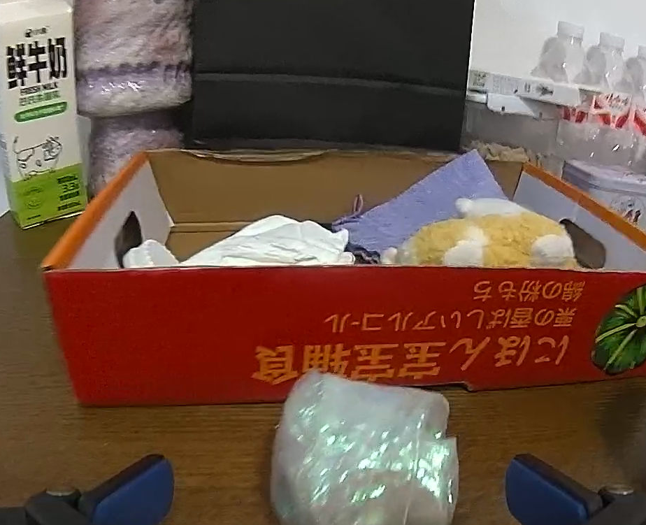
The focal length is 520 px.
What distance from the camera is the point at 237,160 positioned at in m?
0.405

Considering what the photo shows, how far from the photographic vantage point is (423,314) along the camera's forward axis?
0.218 metres

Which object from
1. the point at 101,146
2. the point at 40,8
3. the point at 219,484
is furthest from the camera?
the point at 101,146

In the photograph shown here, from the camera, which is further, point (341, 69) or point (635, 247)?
point (341, 69)

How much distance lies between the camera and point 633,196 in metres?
0.494

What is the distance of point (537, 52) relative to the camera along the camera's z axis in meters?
0.561

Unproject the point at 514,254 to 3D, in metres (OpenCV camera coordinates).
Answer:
(0.099, -0.006, 0.258)

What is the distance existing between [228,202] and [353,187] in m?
0.102

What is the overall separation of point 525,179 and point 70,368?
38.1 cm

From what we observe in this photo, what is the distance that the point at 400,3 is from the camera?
43.3cm

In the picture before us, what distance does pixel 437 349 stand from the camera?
0.747ft

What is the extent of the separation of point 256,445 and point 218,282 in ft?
0.230

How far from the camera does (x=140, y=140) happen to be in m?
0.475

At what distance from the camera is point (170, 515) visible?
170 mm

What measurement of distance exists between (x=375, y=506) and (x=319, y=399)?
0.122 feet

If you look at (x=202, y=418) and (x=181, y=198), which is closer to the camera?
(x=202, y=418)

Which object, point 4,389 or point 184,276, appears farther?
point 4,389

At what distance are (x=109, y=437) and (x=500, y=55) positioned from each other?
57.2 centimetres

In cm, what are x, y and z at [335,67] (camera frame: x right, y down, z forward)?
(1.0, -18.1, 45.9)

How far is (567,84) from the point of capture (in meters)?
0.445

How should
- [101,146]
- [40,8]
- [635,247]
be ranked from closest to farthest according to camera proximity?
1. [635,247]
2. [40,8]
3. [101,146]

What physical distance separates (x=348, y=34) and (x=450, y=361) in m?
0.336

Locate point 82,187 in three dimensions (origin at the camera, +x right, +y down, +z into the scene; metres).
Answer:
(-0.233, -0.079, 0.466)
